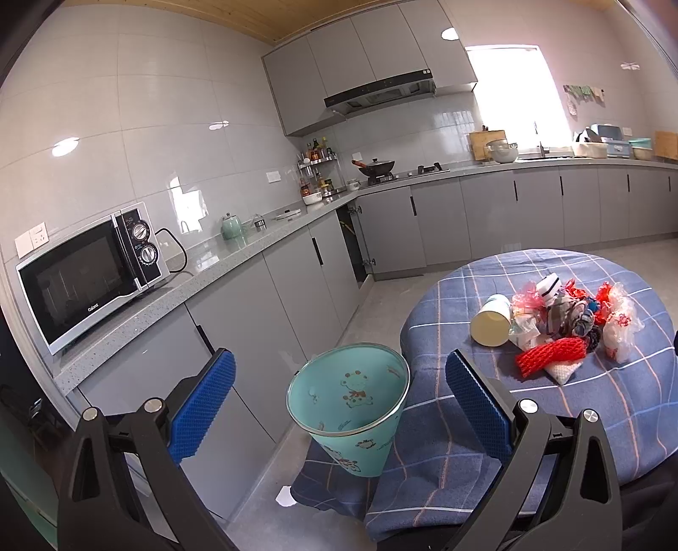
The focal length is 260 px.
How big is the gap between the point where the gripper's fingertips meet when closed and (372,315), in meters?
1.66

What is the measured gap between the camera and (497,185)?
157.2cm

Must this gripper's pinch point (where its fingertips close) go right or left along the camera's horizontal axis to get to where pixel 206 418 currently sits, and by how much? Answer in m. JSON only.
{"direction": "left", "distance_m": 0.050}

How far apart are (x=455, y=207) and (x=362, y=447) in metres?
1.82

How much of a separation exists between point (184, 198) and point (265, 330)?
36.10 inches

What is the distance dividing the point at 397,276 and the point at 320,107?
163.9cm

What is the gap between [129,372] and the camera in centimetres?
43.8

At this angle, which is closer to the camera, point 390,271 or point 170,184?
point 170,184

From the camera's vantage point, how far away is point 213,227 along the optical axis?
141.7 centimetres

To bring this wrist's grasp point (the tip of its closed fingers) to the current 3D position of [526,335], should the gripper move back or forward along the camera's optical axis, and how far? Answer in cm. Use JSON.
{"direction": "forward", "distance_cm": 14.8}

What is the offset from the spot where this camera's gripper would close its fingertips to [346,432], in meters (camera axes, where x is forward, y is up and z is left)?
(0.193, -0.182, -0.010)

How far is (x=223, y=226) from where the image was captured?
1422 millimetres

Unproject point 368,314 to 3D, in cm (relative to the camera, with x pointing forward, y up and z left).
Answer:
(178.7, -24.7, -19.9)

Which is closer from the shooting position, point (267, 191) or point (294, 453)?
point (294, 453)

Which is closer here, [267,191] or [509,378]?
[509,378]

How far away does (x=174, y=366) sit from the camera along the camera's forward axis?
0.57 m

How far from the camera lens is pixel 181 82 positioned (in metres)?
1.09

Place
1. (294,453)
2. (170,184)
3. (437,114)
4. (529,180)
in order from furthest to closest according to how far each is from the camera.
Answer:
(437,114) > (529,180) > (170,184) > (294,453)

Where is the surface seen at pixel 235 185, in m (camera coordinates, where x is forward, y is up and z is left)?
(1.601, 0.632, 0.708)

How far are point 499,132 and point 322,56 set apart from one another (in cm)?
170.8

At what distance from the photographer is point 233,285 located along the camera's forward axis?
80.8cm

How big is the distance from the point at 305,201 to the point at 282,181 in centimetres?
33.9

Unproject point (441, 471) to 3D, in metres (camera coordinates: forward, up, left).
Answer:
(0.245, -0.242, -0.128)

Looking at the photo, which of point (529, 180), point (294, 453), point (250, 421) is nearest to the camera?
point (250, 421)

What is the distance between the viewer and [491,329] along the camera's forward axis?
1.186 ft

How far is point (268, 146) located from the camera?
6.361ft

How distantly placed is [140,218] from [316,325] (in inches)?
36.28
